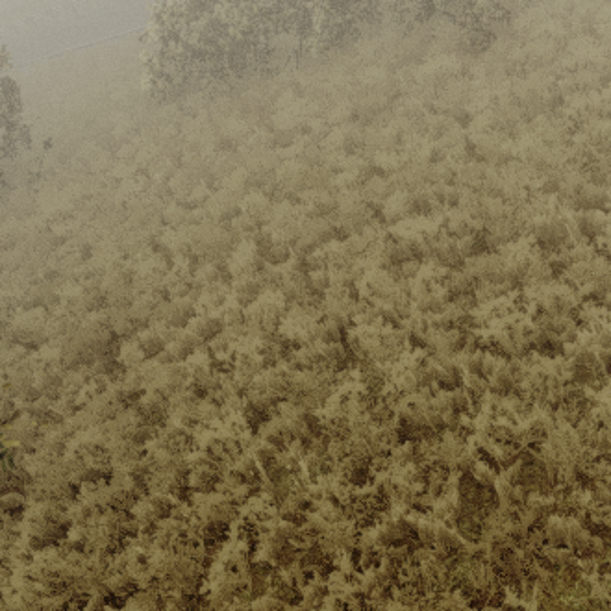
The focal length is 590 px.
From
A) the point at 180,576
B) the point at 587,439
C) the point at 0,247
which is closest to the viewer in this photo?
the point at 587,439

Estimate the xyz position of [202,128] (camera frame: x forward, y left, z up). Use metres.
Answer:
(13.71, 2.43, 4.21)

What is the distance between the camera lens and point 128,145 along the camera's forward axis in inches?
560

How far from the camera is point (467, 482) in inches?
212

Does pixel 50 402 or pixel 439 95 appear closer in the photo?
pixel 50 402

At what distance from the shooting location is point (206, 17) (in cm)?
1363

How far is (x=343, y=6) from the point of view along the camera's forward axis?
12725mm

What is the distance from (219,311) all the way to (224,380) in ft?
3.58

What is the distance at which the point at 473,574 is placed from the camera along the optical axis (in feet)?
15.9

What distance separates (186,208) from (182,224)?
4.73 ft

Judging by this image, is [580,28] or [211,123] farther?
[211,123]

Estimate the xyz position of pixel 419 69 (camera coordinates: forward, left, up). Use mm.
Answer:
(10721, -2132, 4451)

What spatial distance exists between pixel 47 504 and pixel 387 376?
383 cm

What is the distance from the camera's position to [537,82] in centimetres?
867

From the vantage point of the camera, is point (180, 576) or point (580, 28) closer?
point (180, 576)

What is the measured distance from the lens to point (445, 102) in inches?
379

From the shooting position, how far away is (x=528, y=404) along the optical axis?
568 cm

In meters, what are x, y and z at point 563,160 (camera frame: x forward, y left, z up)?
(7.06, -3.16, 1.80)

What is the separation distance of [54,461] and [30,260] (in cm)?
519

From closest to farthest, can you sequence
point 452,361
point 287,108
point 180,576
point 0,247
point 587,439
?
1. point 587,439
2. point 180,576
3. point 452,361
4. point 287,108
5. point 0,247

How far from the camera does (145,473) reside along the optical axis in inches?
268

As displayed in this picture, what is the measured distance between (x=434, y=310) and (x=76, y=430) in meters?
4.54

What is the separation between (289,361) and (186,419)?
1361 millimetres
